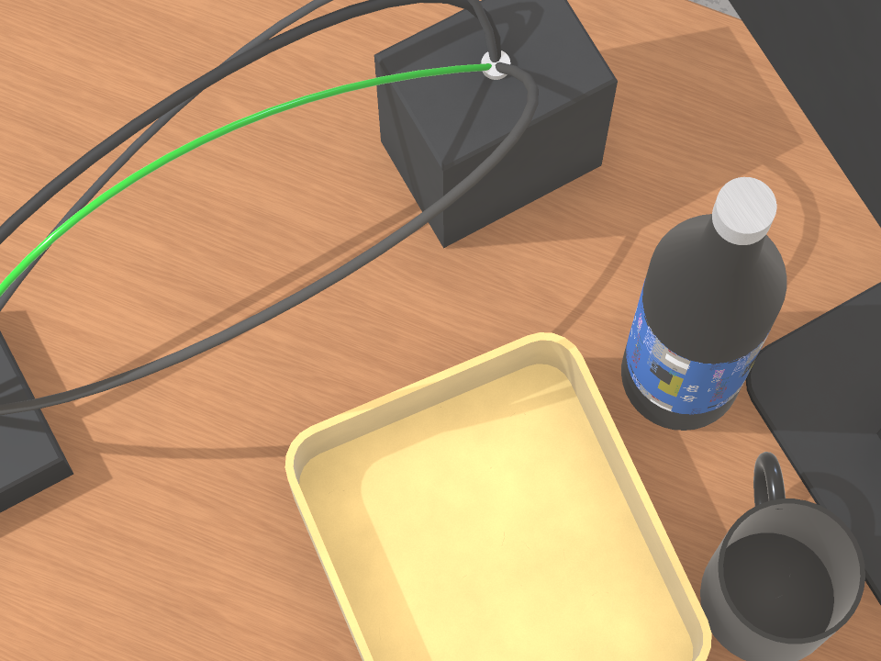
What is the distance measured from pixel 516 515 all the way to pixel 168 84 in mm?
368

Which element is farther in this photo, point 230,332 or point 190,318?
point 190,318

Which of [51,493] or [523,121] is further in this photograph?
[51,493]

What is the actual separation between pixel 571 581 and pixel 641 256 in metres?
0.217

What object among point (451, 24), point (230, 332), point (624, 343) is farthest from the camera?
point (624, 343)

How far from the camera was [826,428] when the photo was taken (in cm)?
130.1

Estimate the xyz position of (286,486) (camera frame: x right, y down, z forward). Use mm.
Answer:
(-96, 97, 1301)

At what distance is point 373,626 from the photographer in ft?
4.175

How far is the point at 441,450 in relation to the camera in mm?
1305

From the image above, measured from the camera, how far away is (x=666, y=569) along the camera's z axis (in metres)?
1.255

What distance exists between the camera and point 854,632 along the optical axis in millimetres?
1274

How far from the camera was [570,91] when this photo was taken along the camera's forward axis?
1.228m

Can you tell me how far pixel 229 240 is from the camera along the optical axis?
1349mm

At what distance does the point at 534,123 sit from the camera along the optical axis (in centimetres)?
122.4

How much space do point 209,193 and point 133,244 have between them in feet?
0.196

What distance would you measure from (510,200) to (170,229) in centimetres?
22.1

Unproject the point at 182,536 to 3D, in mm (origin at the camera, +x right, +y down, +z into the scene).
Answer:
(-160, 127, 1292)
